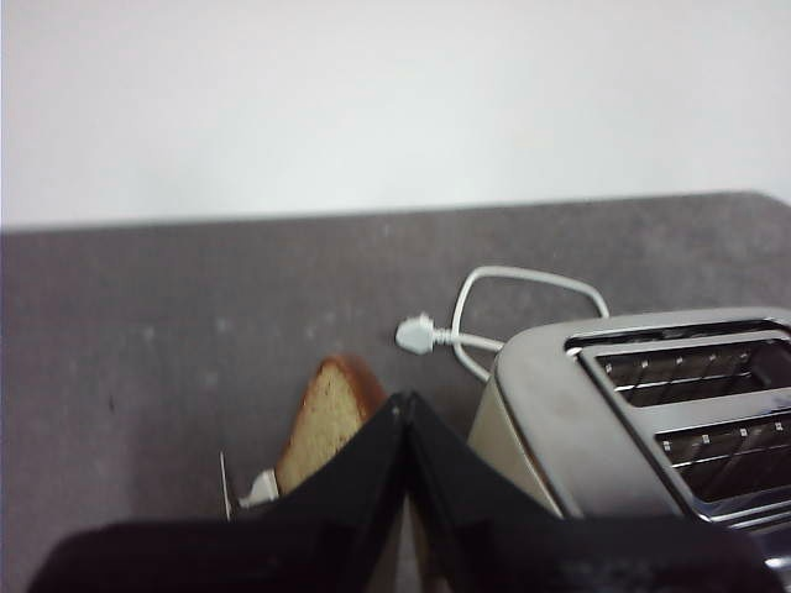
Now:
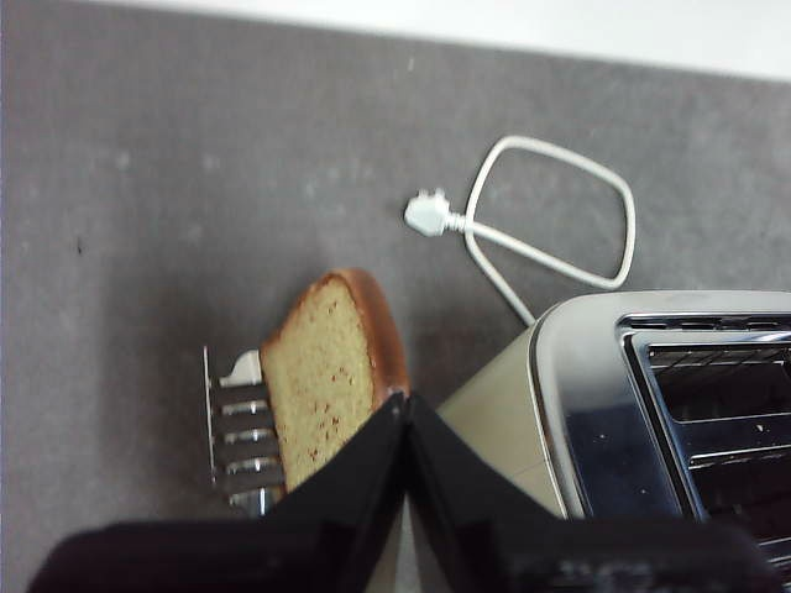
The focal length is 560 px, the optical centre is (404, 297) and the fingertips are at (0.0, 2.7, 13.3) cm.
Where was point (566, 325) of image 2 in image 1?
[522, 350]
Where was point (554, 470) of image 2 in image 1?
[542, 479]
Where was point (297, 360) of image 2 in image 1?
[305, 455]
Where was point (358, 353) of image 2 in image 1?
[352, 414]
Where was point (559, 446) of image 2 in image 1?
[540, 455]
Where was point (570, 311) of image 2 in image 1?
[523, 340]
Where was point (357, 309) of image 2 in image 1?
[346, 376]
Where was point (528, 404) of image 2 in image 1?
[504, 425]
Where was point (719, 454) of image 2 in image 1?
[682, 429]
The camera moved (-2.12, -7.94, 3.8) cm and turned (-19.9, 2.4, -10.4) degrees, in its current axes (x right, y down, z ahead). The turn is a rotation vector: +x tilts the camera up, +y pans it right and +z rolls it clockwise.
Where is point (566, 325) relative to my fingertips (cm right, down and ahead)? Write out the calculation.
In image 1: (522, 350)
Lens distortion: small
With the camera's turn undone = (522, 350) rotated by (19.9, -2.4, 10.4) degrees = (506, 173)
Shift in y = 173 - 325 = -152 px
Pixels from centre = 173 - 297 = -124 px
Depth = (focal length * move down - pixels from centre * move ahead) / shift = (560 * (-7.94) - (-124) * 3.8) / (-152) = (-4446.4 - (-471.2)) / (-152) = -3975.2 / (-152) = 26.2 cm
Right of the camera = (x - centre x) * depth / focal length = (566 - 404) * 26.2 / 560 = 7.6 cm
Down from the camera = (y - centre y) * depth / focal length = (325 - 297) * 26.2 / 560 = 1.3 cm
From the fingertips = (right, down, depth) - fingertips = (7.6, 1.3, 26.2) - (0.0, 2.7, 13.3) = (7.6, -1.4, 12.9) cm
Between the fingers? no
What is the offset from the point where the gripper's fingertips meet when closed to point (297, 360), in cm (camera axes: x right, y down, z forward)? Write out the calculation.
In image 1: (305, 455)
Lens distortion: small
With the camera's turn undone = (305, 455) rotated by (19.9, -2.4, 10.4) degrees = (275, 236)
Shift in y = 236 - 360 = -124 px
Pixels from centre = 236 - 297 = -61 px
Depth = (focal length * move down - pixels from centre * move ahead) / shift = (560 * (-7.94) - (-61) * 3.8) / (-124) = (-4446.4 - (-231.8)) / (-124) = -4214.6 / (-124) = 34.0 cm
Right of the camera = (x - centre x) * depth / focal length = (297 - 404) * 34.0 / 560 = -6.5 cm
Down from the camera = (y - centre y) * depth / focal length = (360 - 297) * 34.0 / 560 = 3.8 cm
From the fingertips = (right, down, depth) - fingertips = (-6.5, 3.8, 34.0) - (0.0, 2.7, 13.3) = (-6.5, 1.1, 20.7) cm
Between the fingers? no
